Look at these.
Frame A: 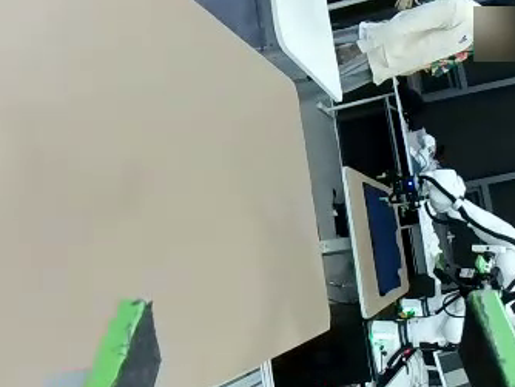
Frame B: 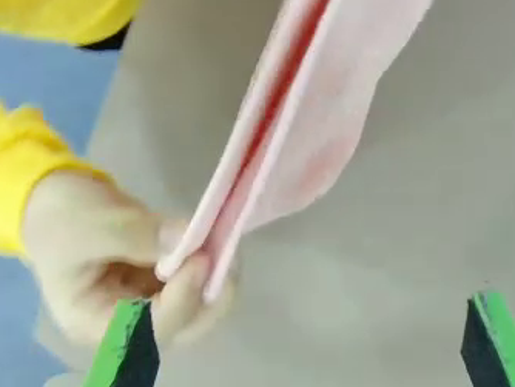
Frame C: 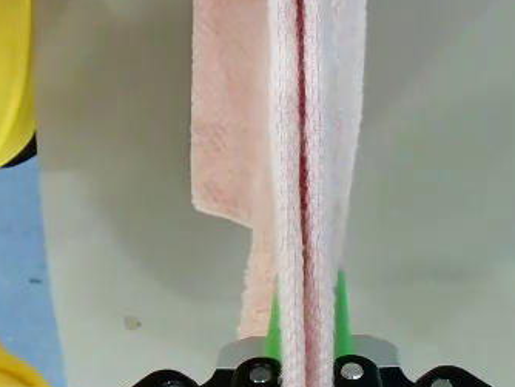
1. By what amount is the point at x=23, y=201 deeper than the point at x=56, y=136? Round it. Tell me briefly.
Just about 106 cm.
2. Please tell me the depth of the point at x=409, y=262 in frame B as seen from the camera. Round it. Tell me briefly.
About 60 cm.
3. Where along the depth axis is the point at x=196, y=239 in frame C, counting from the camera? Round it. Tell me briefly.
About 56 cm.
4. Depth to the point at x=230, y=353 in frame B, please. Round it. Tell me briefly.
Roughly 68 cm.
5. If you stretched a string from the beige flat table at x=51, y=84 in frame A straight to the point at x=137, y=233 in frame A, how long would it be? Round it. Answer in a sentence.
I get 20 cm.
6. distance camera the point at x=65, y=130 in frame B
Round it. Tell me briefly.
About 177 cm from the camera.
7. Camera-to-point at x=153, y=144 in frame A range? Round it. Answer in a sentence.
It's 69 cm away.
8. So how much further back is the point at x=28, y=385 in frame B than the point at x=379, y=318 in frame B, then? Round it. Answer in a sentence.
The point at x=28, y=385 in frame B is farther by 133 cm.
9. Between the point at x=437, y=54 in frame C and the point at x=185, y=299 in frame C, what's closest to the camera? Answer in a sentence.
That would be the point at x=437, y=54 in frame C.
